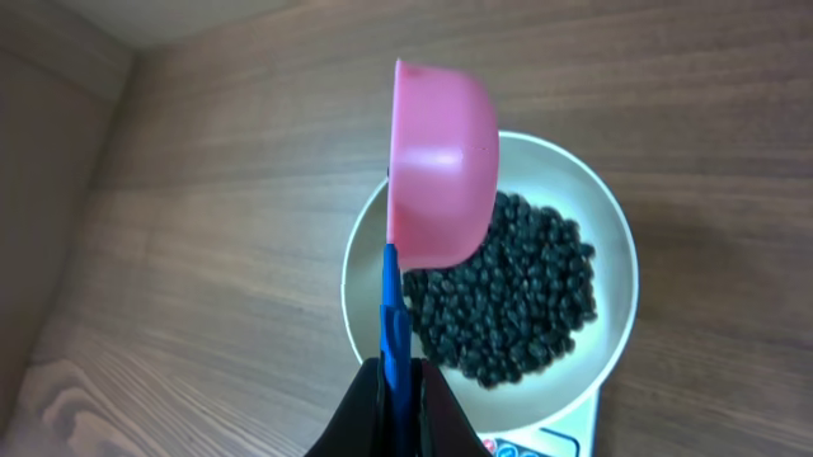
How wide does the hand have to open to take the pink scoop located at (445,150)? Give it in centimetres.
3.2 centimetres
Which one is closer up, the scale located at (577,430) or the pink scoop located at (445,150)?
the pink scoop
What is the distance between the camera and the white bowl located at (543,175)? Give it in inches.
9.7 inches
